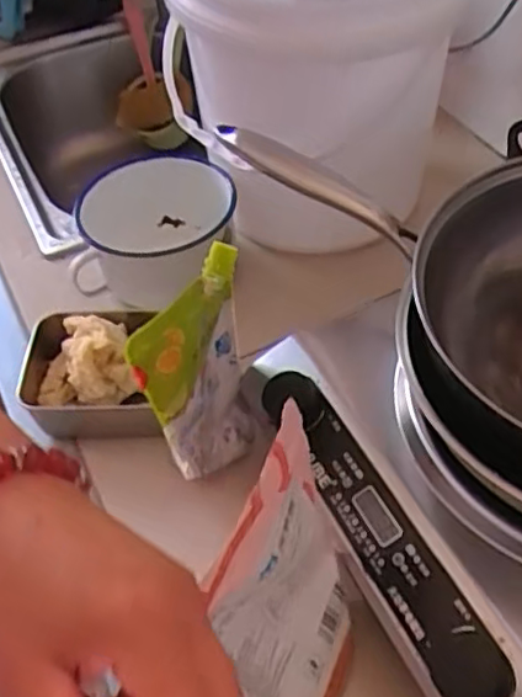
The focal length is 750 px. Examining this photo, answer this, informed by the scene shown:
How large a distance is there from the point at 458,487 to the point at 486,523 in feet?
0.093

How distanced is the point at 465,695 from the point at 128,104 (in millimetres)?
906

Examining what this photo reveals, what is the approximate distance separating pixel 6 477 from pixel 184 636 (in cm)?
8.4

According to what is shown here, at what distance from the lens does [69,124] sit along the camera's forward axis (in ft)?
3.676

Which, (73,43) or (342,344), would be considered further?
(73,43)

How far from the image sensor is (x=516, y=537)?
456mm

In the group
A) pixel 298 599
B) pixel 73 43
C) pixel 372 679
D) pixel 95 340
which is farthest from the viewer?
pixel 73 43

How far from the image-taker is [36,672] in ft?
0.788

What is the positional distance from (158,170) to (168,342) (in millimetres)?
345

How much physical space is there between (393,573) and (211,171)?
0.424 metres

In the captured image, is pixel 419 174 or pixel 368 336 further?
pixel 419 174

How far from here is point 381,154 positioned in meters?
0.660

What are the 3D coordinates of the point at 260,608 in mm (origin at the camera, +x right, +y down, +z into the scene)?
(0, 144, 416)

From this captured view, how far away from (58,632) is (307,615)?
9.45 inches

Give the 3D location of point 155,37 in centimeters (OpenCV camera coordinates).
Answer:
(-14.8, -44.0, 108.2)

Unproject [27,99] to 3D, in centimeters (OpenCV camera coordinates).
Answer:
(-31.2, -33.5, 103.8)

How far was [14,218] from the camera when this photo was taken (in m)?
0.832

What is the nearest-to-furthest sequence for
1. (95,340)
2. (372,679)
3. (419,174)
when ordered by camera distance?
(372,679), (95,340), (419,174)

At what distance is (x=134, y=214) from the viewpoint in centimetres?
80.6

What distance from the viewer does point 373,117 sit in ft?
2.045

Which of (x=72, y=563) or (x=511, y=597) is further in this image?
(x=511, y=597)

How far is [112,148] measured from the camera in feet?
3.582

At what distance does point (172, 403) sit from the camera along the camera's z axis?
0.491m
